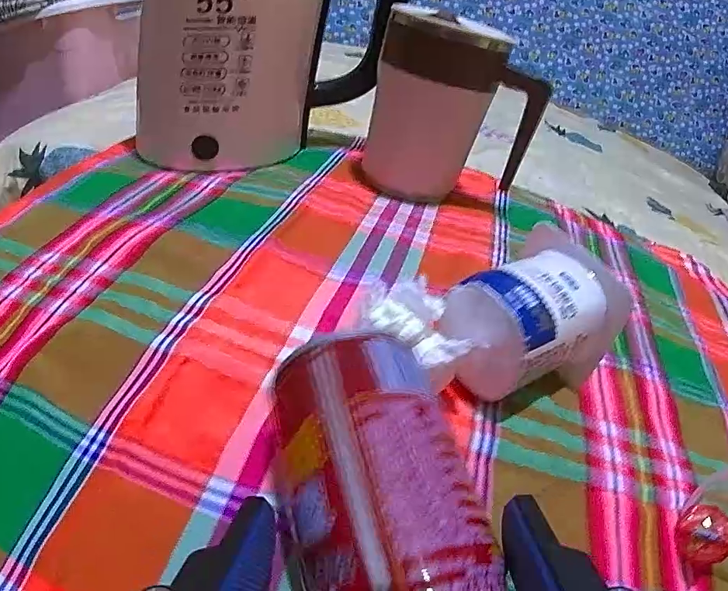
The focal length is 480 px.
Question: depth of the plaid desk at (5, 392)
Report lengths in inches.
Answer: About 5.9 in from the camera.

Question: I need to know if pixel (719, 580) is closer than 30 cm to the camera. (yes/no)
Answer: yes

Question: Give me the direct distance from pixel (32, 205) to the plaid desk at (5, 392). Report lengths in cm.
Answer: About 16.8 cm.

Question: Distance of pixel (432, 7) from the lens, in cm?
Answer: I'd estimate 118.1 cm.

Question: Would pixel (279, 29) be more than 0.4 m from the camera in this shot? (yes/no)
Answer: no

